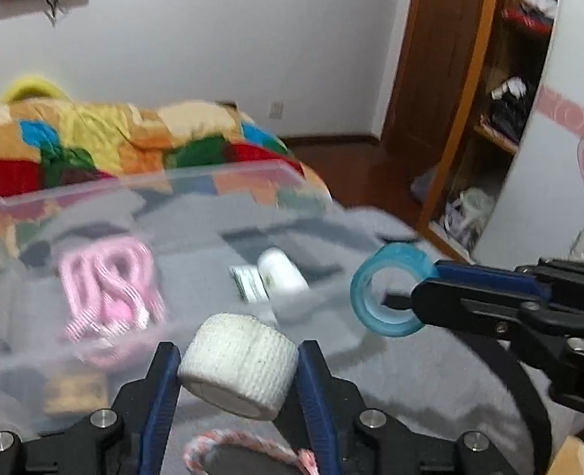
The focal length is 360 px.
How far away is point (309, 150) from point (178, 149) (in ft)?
5.083

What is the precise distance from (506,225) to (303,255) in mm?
1208

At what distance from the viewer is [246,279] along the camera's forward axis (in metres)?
0.265

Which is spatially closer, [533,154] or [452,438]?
[452,438]

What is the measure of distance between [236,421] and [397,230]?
0.289 metres

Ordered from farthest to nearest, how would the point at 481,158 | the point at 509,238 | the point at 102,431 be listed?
the point at 481,158 → the point at 509,238 → the point at 102,431

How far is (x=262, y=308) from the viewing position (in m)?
0.162

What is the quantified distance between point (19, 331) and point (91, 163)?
1.875ft

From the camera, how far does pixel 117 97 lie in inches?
55.84

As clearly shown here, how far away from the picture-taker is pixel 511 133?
121.7cm

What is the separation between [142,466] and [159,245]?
246 mm

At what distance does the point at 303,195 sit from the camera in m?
0.288

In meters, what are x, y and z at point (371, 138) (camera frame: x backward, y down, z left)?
(-2.509, -0.732, -0.601)

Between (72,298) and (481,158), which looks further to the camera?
(481,158)

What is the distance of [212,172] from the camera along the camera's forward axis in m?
0.279

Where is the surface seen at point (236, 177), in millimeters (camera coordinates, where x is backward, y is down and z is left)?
(-293, -51, 45)

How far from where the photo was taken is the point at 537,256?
1.087 meters

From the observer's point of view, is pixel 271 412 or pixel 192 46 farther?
pixel 192 46

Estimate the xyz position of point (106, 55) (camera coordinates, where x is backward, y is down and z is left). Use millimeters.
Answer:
(-1269, -837, 785)

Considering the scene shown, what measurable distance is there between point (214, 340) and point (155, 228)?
0.196 meters

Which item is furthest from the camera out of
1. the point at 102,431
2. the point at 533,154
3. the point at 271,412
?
the point at 533,154

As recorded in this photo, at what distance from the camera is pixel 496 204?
4.026 feet

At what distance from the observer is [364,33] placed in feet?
6.412
